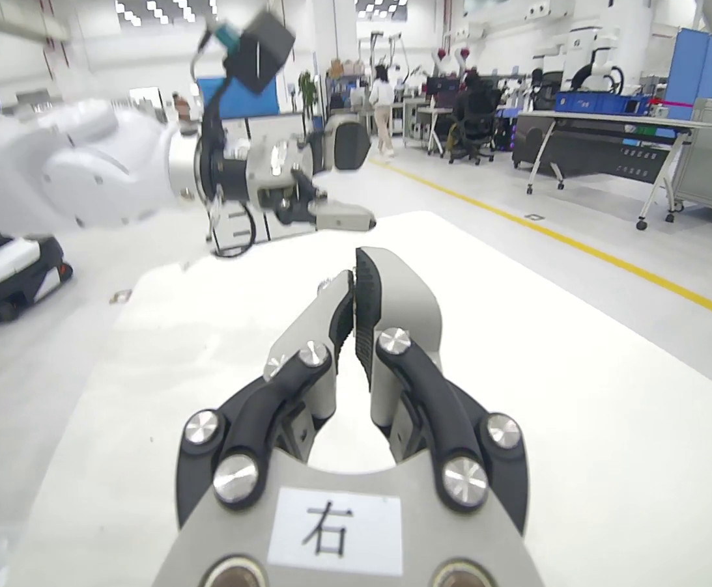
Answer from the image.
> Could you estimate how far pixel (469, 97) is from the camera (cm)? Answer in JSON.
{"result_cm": 361.0}
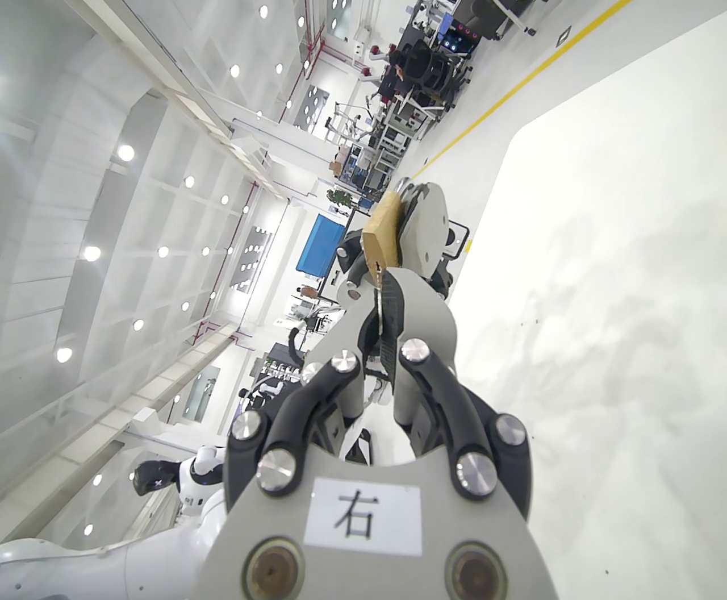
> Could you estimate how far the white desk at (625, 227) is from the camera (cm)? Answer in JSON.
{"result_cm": 25.3}
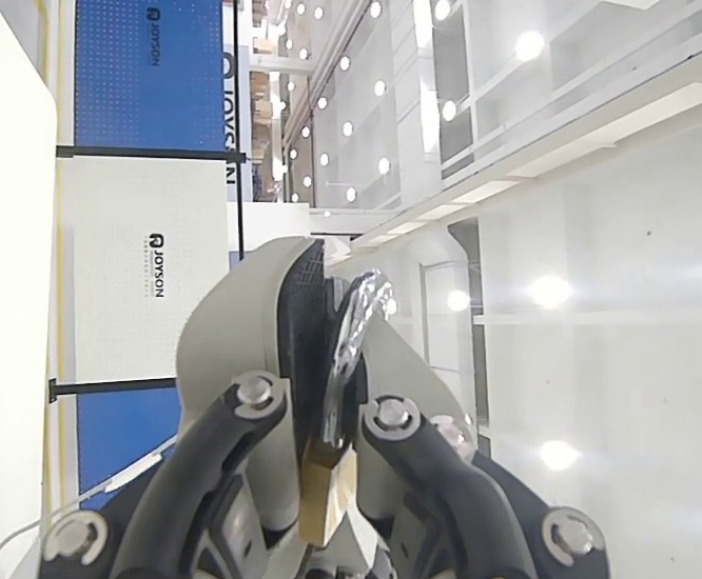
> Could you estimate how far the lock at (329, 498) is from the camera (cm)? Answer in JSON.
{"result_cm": 11.8}
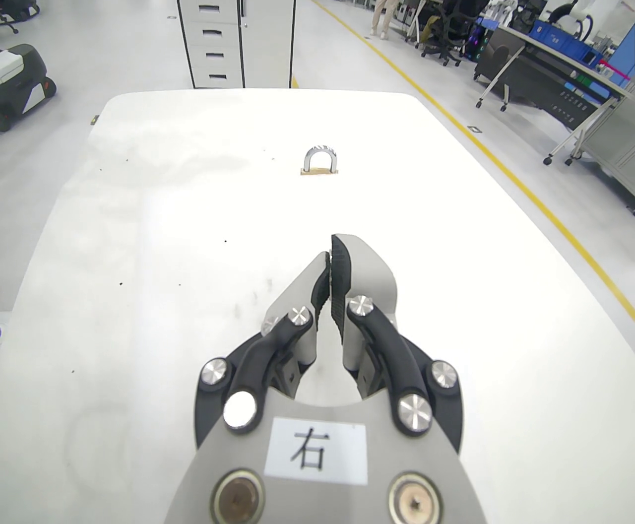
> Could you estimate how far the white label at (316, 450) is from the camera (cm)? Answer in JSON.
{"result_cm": 4.9}
